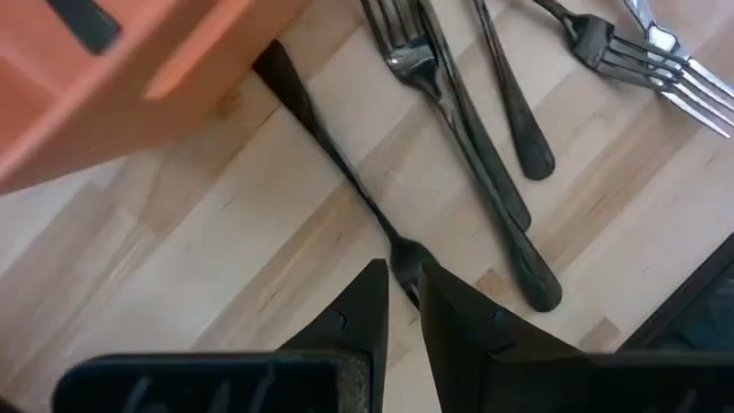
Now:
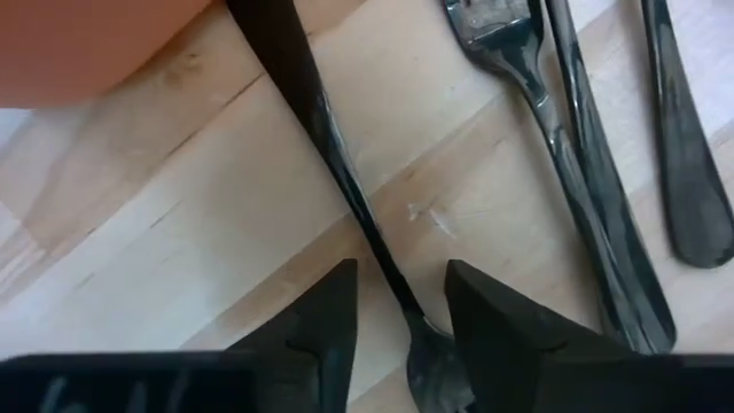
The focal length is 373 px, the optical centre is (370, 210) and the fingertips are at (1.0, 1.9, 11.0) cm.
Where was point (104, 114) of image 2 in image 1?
[183, 142]
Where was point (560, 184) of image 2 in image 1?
[459, 146]
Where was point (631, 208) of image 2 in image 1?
[498, 155]
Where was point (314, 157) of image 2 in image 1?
[318, 149]
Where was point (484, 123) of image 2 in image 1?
[413, 116]
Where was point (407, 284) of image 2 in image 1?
[384, 215]
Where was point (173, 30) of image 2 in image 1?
[223, 87]
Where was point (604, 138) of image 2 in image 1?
[478, 116]
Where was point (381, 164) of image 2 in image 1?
[359, 148]
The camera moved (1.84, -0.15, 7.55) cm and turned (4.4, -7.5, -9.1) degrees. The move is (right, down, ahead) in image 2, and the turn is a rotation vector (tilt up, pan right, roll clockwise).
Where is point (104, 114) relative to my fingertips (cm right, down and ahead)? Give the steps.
In image 1: (183, 142)
Lens distortion: small
Corrected for the turn = (183, 142) rotated by (-4.4, 7.5, 9.1) degrees = (252, 151)
Disparity in x = 252 - 104 = 148 px
Pixels from centre = 252 - 370 = -118 px
Depth = (focal length · move right - pixels from centre · move ahead) / disparity = (373 · 1.84 - (-118) · 7.55) / 148 = (686.32 - (-890.9)) / 148 = 1577.22 / 148 = 10.7 cm
Right of the camera = (x - centre x) · depth / focal length = (104 - 370) · 10.7 / 373 = -7.6 cm
Down from the camera = (y - centre y) · depth / focal length = (114 - 210) · 10.7 / 373 = -2.8 cm
Offset = (right, down, depth) - fingertips = (-7.6, -2.8, 10.7) - (1.0, 1.9, 11.0) = (-8.6, -4.7, -0.3) cm
If I closed now, would that point be between the fingertips? no
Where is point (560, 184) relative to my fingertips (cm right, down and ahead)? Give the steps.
In image 1: (459, 146)
Lens distortion: small
Corrected for the turn = (459, 146) rotated by (-4.4, 7.5, 9.1) degrees = (519, 192)
Disparity in x = 519 - 560 = -41 px
Pixels from centre = 519 - 370 = 149 px
Depth = (focal length · move right - pixels from centre · move ahead) / disparity = (373 · 1.84 - 149 · 7.55) / (-41) = (686.32 - 1124.95) / (-41) = -438.63 / (-41) = 10.7 cm
Right of the camera = (x - centre x) · depth / focal length = (560 - 370) · 10.7 / 373 = 5.5 cm
Down from the camera = (y - centre y) · depth / focal length = (184 - 210) · 10.7 / 373 = -0.7 cm
Offset = (right, down, depth) - fingertips = (5.5, -0.7, 10.7) - (1.0, 1.9, 11.0) = (4.5, -2.6, -0.3) cm
If I closed now, would that point be between the fingertips? no
